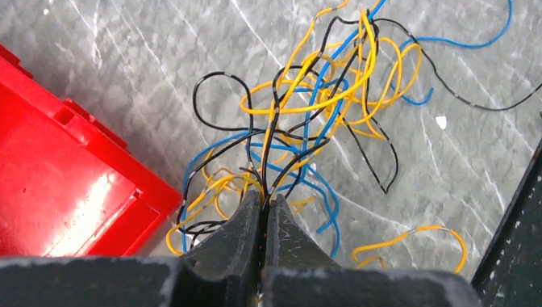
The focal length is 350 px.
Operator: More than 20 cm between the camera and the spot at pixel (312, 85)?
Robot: Yep.
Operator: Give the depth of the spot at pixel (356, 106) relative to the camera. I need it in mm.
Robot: The depth is 258 mm.
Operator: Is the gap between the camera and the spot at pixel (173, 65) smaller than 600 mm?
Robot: Yep.
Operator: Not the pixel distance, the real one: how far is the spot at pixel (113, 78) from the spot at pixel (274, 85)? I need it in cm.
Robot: Just about 11.6 cm.
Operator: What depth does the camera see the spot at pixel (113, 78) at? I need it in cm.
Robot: About 25.3 cm.
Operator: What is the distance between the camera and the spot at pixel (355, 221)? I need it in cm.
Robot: 23.7 cm, roughly.
